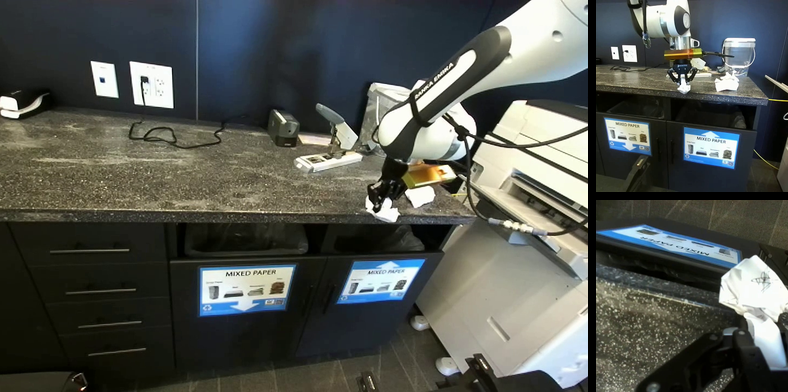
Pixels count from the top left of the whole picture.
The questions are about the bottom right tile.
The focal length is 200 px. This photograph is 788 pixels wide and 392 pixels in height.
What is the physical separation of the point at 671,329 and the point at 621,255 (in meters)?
0.23

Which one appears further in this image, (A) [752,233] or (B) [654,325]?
(A) [752,233]

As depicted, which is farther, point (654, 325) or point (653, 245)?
point (653, 245)

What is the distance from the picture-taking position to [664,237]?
1.602 ft

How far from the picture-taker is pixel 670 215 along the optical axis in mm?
966

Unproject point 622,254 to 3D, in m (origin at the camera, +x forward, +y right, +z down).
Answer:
(0.370, -0.122, -0.073)

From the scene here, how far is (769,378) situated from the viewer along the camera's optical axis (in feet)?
0.24

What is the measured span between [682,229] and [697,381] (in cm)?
64.1

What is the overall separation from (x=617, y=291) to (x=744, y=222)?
2.801 ft

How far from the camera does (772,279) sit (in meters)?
0.15

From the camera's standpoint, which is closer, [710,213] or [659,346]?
[659,346]

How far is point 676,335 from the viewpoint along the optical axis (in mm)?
198

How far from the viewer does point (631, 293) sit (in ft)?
0.61

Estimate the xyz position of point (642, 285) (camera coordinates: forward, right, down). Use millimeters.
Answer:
(191, -45, -10)

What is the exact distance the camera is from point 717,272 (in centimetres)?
34.7

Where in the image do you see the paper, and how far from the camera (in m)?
[759,285], 0.146 m

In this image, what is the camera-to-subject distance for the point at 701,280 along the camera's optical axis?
0.36 meters

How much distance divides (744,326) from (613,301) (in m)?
0.12
